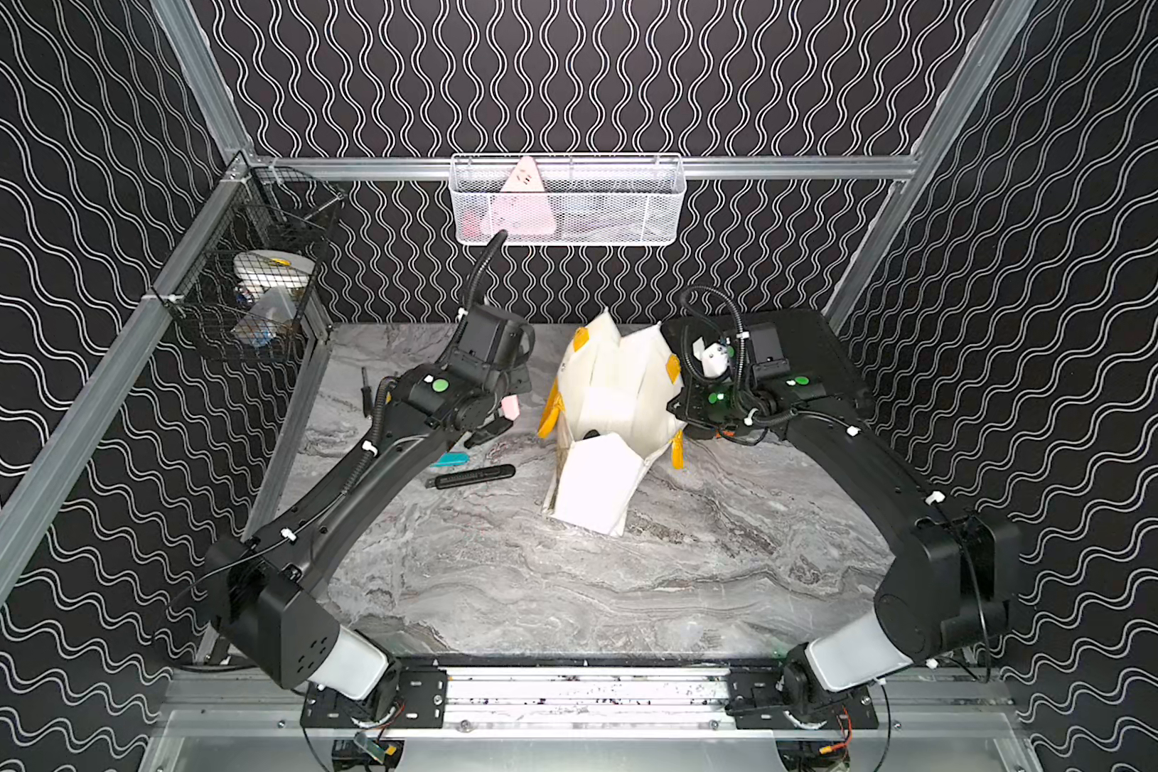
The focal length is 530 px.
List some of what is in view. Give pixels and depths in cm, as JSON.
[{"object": "pink triangular card", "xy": [516, 208], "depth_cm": 88.1}]
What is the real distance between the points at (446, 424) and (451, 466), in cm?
50.2
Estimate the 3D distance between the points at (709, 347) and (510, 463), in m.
0.428
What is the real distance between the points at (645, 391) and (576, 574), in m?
0.390
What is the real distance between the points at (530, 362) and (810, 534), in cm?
63.2
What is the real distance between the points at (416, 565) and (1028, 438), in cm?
92.4
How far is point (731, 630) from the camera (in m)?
0.825
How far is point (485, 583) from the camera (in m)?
0.869
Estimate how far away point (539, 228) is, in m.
0.908
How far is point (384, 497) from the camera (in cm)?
48.9
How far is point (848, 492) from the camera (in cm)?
53.5
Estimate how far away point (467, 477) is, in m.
0.980
